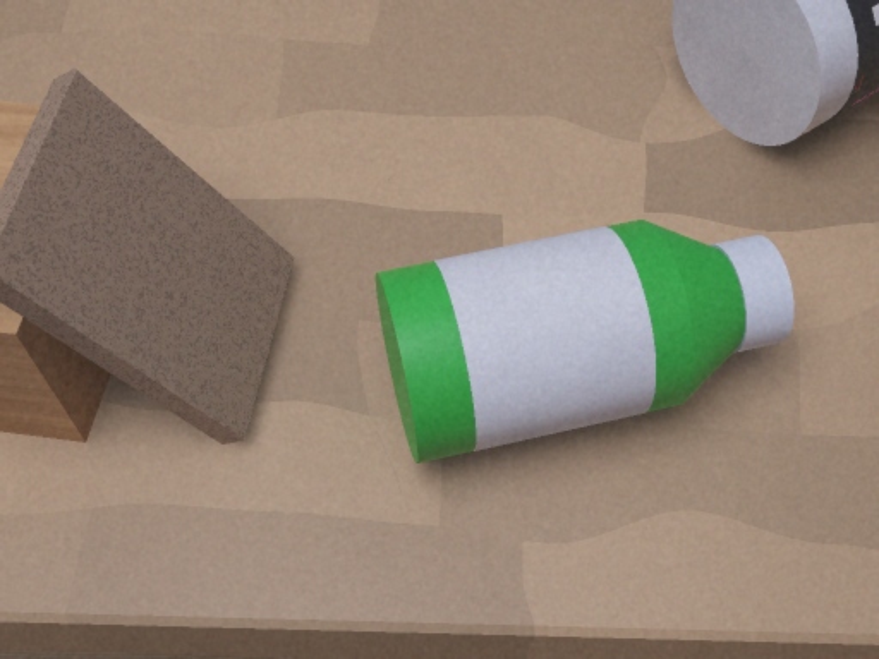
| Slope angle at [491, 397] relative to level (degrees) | 58 |
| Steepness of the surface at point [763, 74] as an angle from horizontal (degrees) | 90 |
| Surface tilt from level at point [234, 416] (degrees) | 56 |
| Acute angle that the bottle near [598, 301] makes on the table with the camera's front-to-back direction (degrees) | 77 |
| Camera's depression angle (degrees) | 57 |
